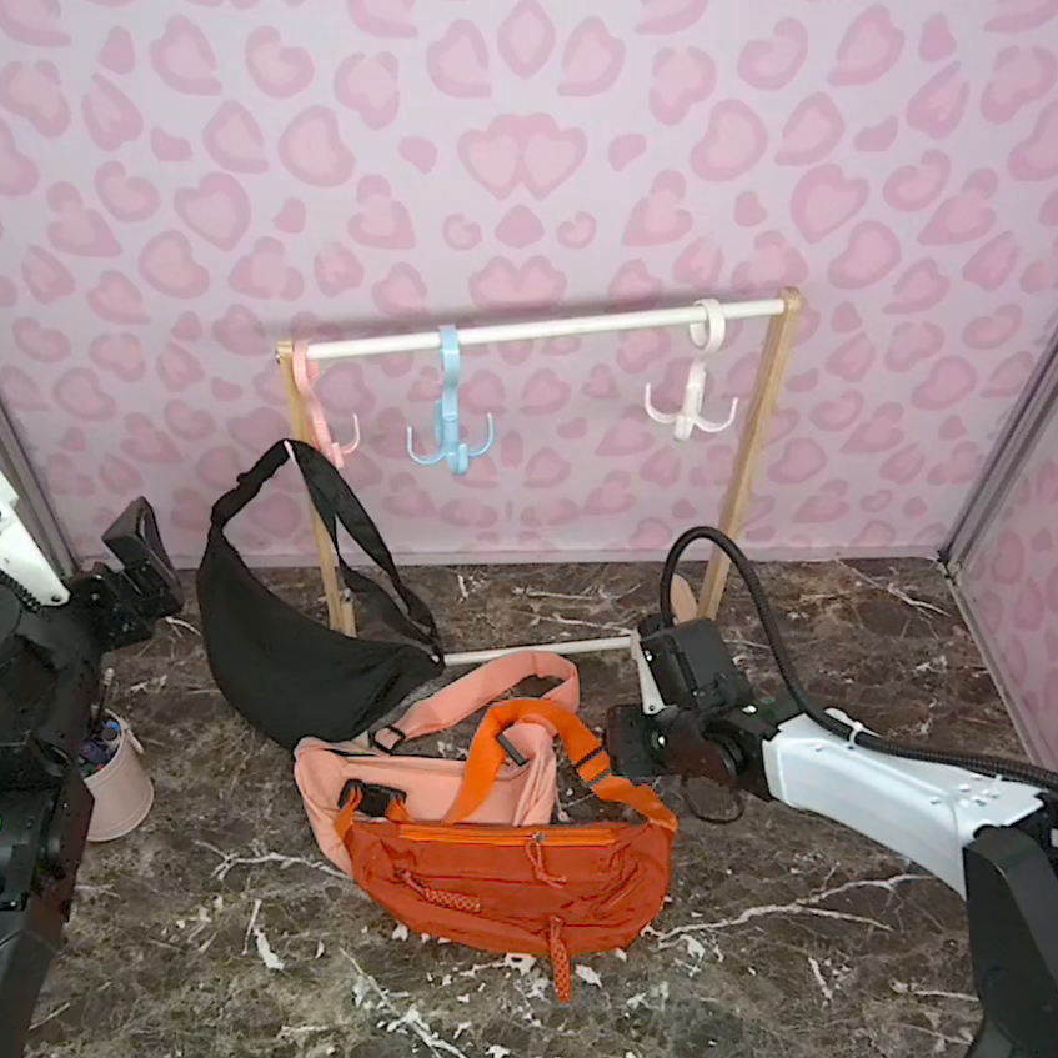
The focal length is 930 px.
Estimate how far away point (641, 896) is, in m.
0.886
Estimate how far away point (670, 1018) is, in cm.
86.0
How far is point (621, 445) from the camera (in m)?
1.137
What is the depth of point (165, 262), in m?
0.961
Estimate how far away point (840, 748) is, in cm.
61.9
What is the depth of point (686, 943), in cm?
90.2
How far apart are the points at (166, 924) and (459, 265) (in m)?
0.729
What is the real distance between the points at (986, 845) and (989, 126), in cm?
72.5
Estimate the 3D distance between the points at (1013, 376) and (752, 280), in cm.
34.8
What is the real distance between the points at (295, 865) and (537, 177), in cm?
72.6
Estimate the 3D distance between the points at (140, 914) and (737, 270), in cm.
89.7
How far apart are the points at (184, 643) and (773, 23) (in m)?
0.883
